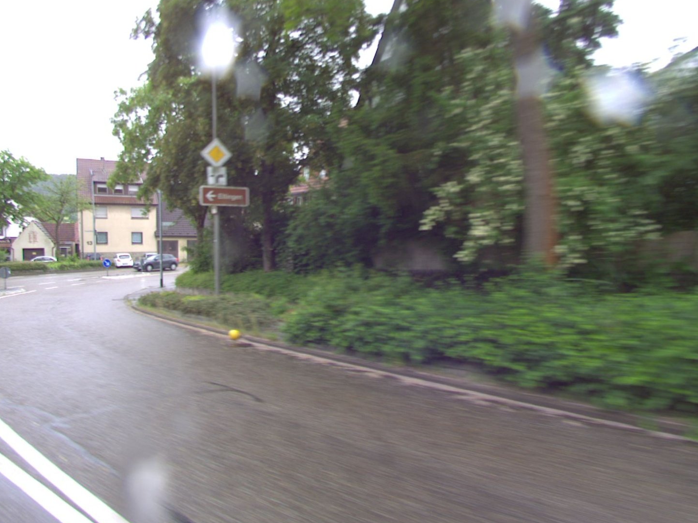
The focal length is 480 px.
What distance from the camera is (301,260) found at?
50.3ft

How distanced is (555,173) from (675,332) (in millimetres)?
2288

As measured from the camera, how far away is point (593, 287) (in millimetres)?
5556

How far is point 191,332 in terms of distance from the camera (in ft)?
34.4

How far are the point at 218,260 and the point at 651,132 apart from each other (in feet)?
46.6

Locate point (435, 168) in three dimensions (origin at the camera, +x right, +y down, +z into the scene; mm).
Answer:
(1665, -1777, 9735)

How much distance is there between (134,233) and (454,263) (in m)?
50.8

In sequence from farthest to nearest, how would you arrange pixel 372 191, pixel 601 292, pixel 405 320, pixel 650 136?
1. pixel 372 191
2. pixel 650 136
3. pixel 405 320
4. pixel 601 292

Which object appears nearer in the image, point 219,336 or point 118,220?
point 219,336

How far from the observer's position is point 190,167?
48.8 ft

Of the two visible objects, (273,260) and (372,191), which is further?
(273,260)

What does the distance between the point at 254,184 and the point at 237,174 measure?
2124mm

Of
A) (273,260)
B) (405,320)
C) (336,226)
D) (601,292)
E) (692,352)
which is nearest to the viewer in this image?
(692,352)

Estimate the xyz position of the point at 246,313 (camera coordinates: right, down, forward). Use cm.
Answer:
(-213, 106, 989)

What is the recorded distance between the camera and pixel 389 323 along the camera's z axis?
695 centimetres

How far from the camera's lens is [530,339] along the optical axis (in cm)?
549

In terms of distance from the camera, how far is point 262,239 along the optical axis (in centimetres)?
1630

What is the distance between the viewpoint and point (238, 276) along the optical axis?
16990mm

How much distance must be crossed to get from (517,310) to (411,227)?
4916 millimetres

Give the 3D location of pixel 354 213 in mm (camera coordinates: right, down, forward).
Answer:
(105, -1031, 10801)

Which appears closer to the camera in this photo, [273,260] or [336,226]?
[336,226]

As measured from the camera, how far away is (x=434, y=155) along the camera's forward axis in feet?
30.5

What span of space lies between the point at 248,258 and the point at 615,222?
1413 centimetres
